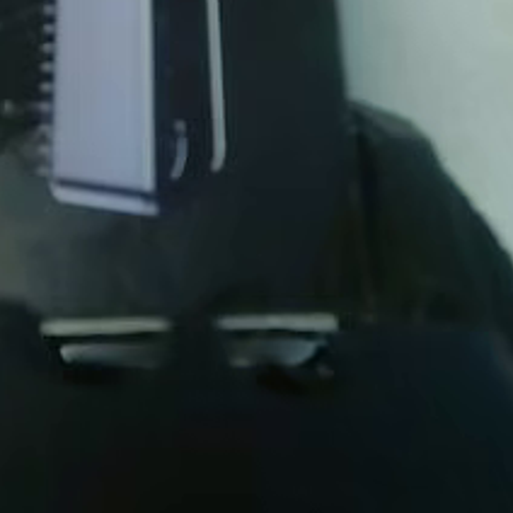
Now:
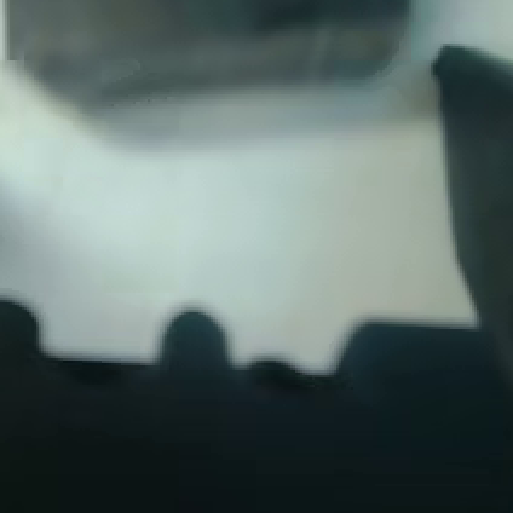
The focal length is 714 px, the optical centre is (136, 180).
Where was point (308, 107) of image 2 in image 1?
hidden
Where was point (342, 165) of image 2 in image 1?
hidden
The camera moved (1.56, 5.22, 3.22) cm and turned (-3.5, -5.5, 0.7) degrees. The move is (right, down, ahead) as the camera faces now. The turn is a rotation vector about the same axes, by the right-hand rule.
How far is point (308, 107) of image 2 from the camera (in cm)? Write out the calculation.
Same point in image 1: hidden, so can't triangulate
Depth by eye ≈ 10.1 cm
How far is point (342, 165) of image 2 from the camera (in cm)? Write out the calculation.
Same point in image 1: hidden, so can't triangulate
Depth by eye ≈ 9.8 cm
